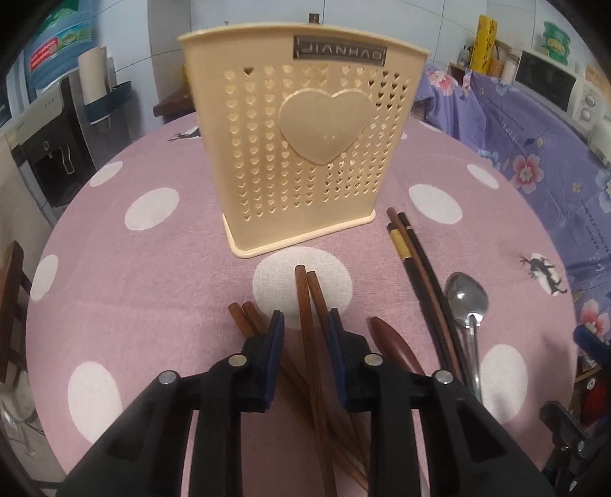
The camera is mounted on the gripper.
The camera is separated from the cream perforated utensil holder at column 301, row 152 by 4.9 in.
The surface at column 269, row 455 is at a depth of 3.8 in.
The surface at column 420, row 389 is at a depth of 2.6 in.
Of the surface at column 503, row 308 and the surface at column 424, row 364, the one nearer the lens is the surface at column 424, row 364.
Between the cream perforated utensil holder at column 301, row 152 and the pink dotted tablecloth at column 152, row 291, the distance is 5.9 in.
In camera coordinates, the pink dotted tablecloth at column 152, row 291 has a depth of 6.1 in.
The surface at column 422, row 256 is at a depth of 7.0 in.
